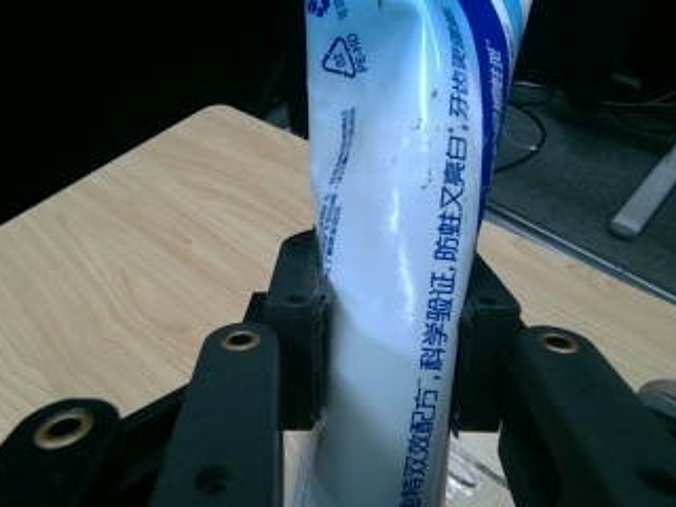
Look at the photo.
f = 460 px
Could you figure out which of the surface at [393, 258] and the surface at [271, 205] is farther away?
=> the surface at [271, 205]
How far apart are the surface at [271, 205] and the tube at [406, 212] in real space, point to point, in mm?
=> 373 mm
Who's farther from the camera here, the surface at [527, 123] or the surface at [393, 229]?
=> the surface at [527, 123]
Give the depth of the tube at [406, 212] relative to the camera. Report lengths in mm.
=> 75 mm
